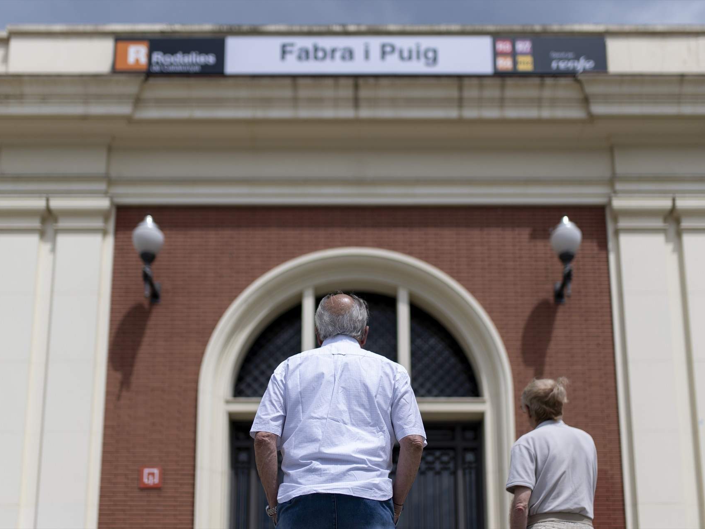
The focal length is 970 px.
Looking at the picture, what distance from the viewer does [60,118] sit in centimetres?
962

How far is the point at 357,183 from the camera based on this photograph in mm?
9900

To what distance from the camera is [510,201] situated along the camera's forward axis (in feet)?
32.5

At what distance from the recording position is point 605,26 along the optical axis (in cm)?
1019

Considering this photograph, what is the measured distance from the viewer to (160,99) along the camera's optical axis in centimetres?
970

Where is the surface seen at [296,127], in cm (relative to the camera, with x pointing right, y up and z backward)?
(-57, 139, -981)

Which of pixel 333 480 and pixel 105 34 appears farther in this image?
pixel 105 34

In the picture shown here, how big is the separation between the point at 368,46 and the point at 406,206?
169 centimetres

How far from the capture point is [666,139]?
9898mm

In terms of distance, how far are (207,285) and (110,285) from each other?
0.97 meters

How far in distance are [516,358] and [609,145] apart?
2.42 metres

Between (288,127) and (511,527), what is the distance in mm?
5772

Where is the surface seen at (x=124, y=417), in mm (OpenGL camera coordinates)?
(-2184, -1463, -9248)

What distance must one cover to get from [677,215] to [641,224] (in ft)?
1.20

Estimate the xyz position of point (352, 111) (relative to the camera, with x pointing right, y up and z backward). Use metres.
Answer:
(0.00, 1.52, -9.66)

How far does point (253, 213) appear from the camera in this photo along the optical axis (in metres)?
9.91

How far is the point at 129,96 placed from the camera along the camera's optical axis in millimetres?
9607

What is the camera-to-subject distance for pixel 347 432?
3.97m

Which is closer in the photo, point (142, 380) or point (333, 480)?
point (333, 480)

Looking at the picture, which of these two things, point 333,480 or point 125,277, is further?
point 125,277

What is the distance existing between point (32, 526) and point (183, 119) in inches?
162
